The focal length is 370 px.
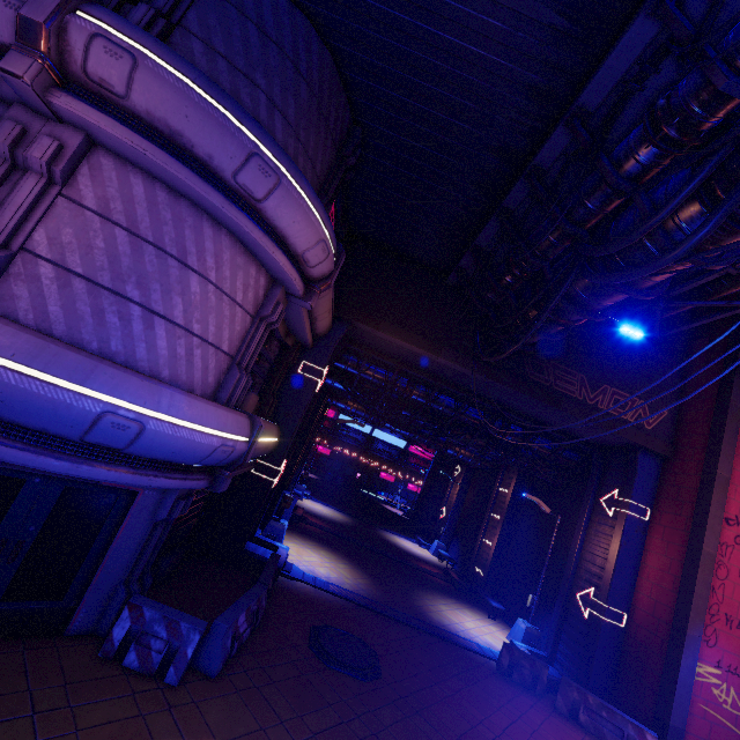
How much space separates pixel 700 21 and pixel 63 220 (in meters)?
9.84

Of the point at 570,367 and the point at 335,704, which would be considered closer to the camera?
the point at 335,704

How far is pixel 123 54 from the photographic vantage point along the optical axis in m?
5.21

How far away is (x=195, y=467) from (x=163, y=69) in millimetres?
6547

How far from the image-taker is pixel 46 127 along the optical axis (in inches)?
220

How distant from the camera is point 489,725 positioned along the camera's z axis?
9234 millimetres

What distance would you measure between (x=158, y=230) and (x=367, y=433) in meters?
44.5

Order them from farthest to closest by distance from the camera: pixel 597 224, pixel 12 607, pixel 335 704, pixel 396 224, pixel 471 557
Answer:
pixel 471 557
pixel 396 224
pixel 597 224
pixel 335 704
pixel 12 607

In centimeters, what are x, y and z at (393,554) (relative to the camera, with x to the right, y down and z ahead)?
(148, 1154, 2316)

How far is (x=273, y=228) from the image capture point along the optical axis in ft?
23.5

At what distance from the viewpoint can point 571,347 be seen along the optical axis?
14.9 metres

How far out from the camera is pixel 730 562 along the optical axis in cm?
1183

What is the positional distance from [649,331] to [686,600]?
990 cm

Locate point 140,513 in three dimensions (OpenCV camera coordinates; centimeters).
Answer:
(-443, 278, 714)

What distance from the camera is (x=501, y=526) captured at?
2195 centimetres

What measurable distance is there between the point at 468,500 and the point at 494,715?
20.5 m

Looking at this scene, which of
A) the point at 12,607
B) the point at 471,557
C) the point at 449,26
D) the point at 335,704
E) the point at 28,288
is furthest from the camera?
the point at 471,557

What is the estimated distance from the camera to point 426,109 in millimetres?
8625

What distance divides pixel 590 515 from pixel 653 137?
14.9m

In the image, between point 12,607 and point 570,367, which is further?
point 570,367

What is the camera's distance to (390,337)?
1392cm

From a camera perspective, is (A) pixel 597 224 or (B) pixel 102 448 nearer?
(B) pixel 102 448

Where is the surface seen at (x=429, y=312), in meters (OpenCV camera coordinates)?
(2.32, -2.23, 14.39)
